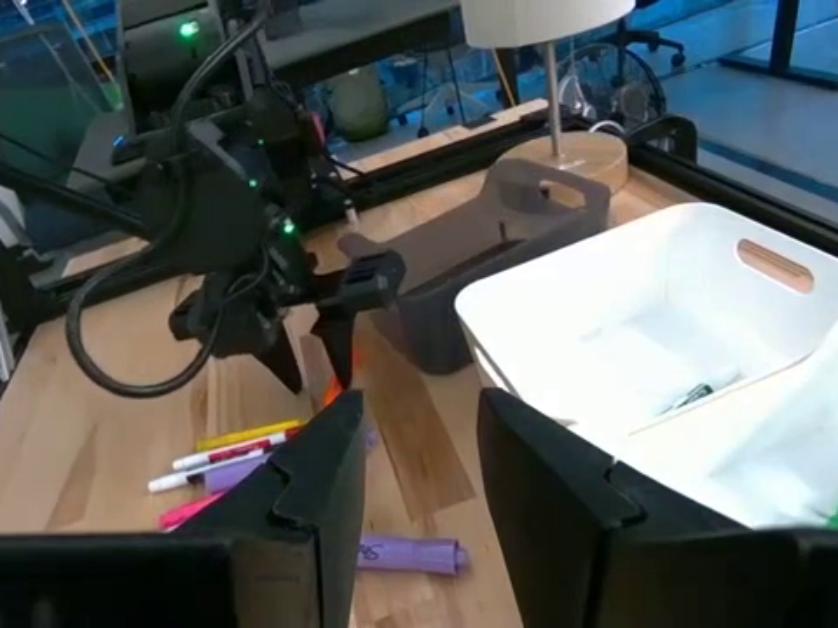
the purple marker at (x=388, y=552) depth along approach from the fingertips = 15.2 cm
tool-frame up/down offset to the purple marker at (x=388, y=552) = down 17.8 cm
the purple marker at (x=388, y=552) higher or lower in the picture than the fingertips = lower
